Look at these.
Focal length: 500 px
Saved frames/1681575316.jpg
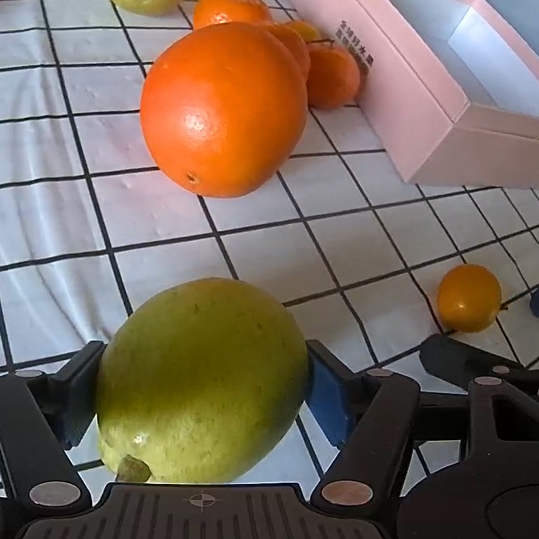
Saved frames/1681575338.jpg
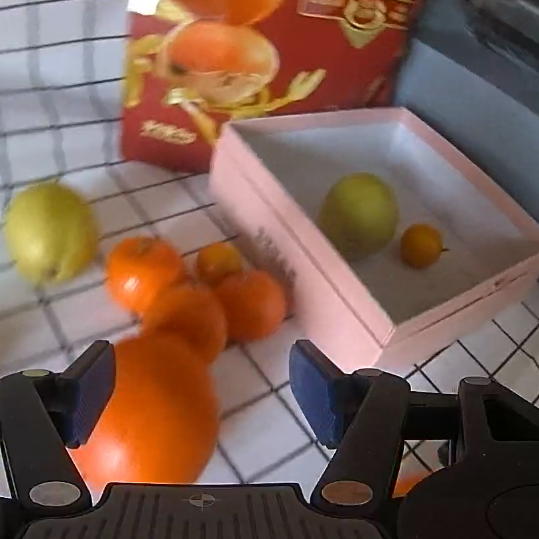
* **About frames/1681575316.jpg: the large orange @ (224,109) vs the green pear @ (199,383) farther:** large orange
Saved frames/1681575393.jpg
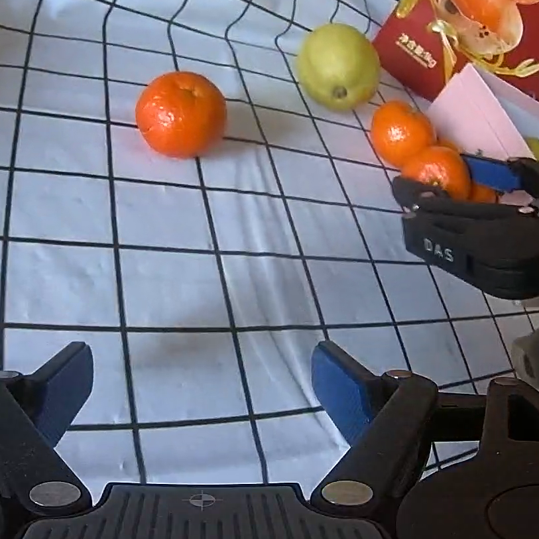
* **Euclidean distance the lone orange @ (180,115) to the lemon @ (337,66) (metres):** 0.130
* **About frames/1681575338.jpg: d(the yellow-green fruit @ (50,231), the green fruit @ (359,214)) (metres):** 0.201
